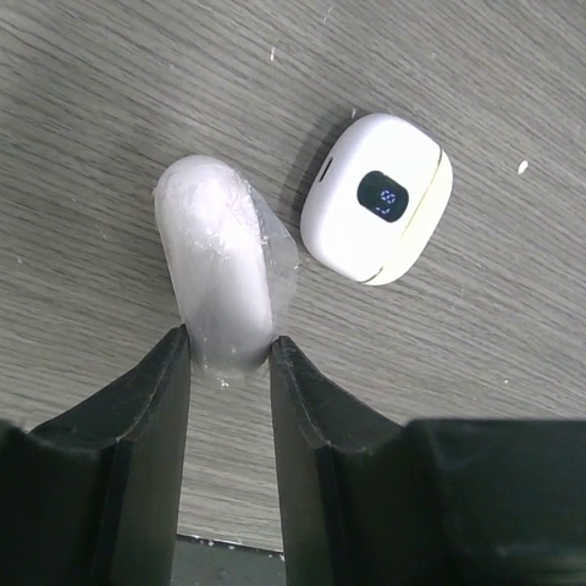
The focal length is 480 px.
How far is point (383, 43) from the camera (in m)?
0.160
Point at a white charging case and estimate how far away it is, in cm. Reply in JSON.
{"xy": [379, 195], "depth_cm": 14.8}
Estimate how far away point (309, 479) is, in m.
0.063
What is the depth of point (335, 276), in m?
0.178
